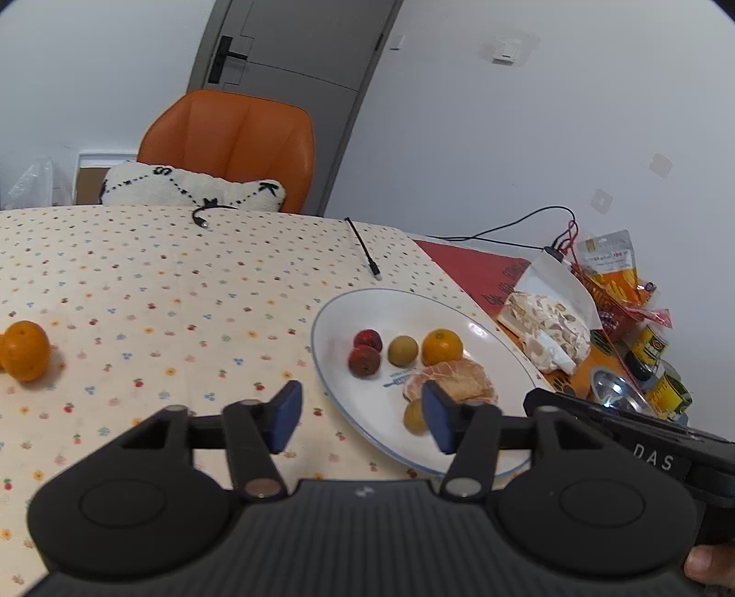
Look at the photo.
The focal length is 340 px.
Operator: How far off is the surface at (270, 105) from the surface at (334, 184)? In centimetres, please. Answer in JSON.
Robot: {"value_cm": 106.9}
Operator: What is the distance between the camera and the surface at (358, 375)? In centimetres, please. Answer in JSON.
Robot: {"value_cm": 27.2}
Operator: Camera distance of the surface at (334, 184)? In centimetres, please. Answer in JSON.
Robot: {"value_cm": 184.5}
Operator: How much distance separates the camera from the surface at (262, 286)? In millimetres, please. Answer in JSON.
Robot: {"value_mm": 344}
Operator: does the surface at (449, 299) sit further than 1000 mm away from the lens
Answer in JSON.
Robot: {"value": false}
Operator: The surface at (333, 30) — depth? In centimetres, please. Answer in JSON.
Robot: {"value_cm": 127.3}
